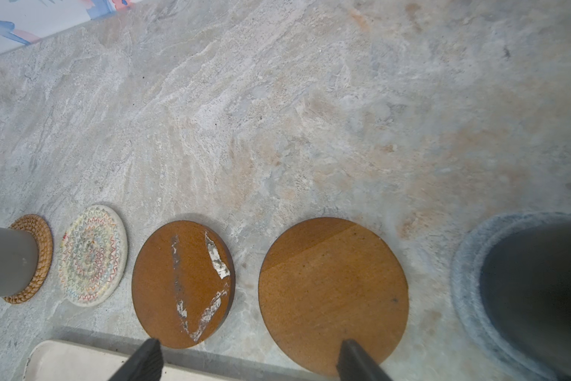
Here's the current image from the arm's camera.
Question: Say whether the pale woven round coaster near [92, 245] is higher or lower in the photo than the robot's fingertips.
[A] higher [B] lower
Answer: [A] higher

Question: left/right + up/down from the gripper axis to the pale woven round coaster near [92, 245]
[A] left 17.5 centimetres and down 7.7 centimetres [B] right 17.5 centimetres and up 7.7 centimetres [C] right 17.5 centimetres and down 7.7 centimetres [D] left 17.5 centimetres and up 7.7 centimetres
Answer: [A] left 17.5 centimetres and down 7.7 centimetres

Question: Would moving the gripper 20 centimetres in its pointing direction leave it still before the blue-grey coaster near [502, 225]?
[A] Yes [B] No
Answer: [B] No

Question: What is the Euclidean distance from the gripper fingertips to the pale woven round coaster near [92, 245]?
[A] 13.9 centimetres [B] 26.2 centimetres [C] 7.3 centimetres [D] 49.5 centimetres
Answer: [B] 26.2 centimetres

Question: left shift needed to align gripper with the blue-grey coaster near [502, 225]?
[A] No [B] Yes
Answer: [A] No

